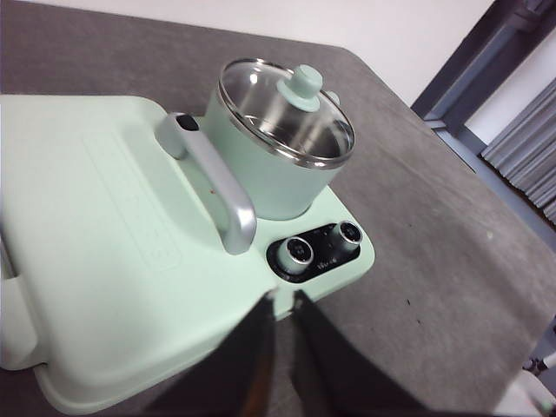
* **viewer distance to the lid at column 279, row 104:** 0.39m
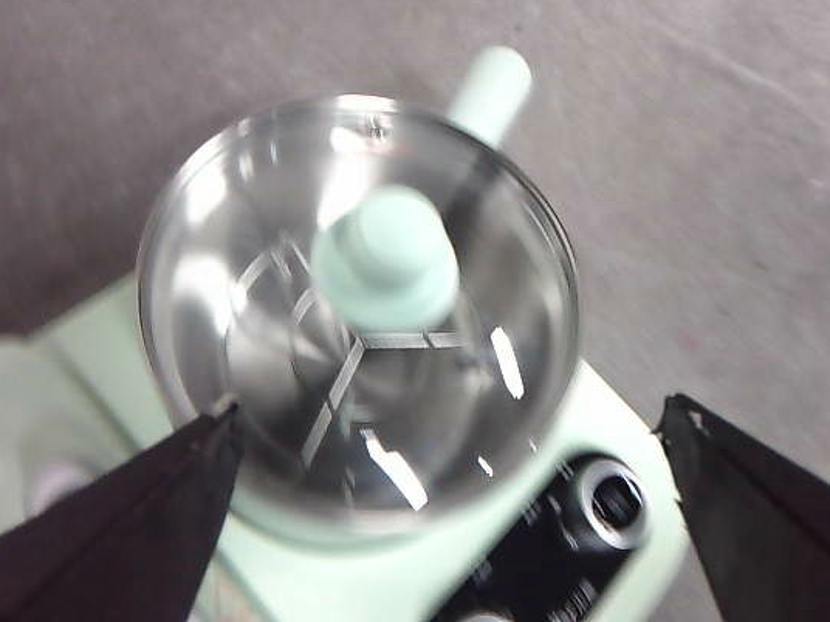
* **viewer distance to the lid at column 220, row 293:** 0.25m
